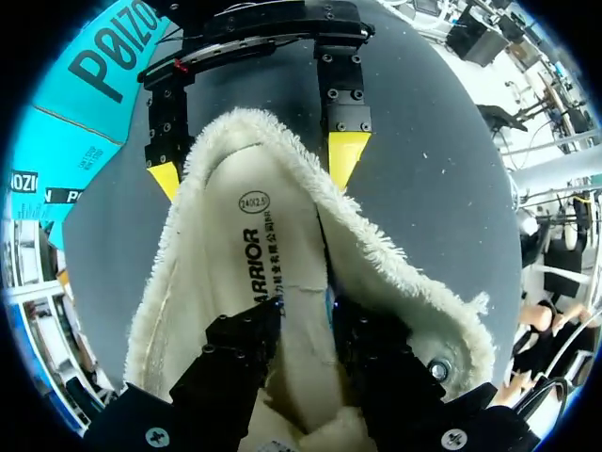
For the spot at (431,255) and the spot at (173,185), whose distance to the camera is larger?
Answer:
The spot at (431,255)
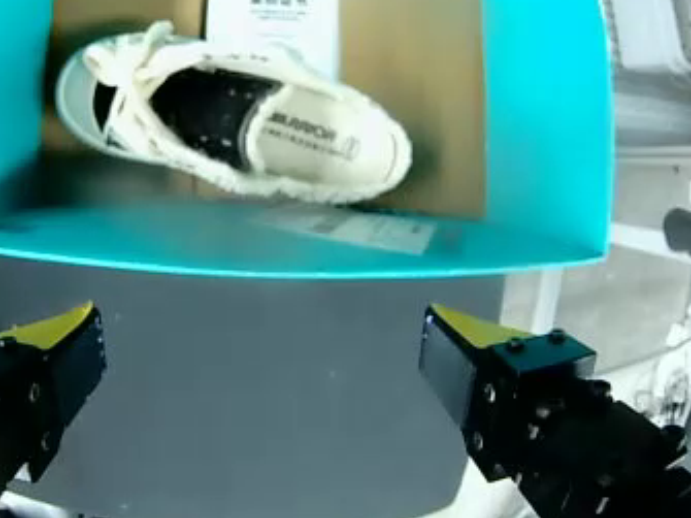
For the spot at (485,46) and the spot at (576,236), whose distance to the camera is larger?
Answer:
The spot at (485,46)
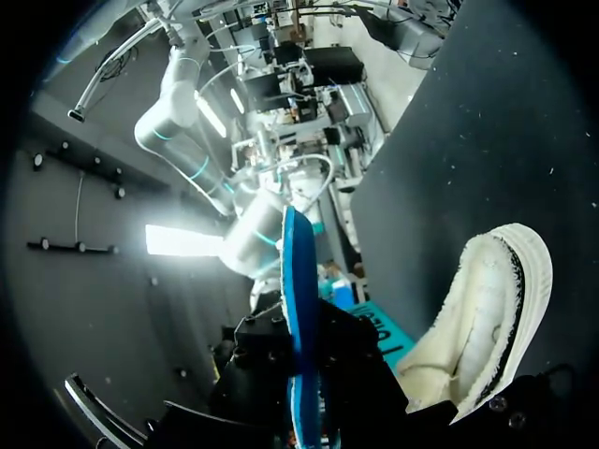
For the spot at (182,246) and the spot at (174,111), whose distance to the camera is larger?
Answer:
The spot at (182,246)
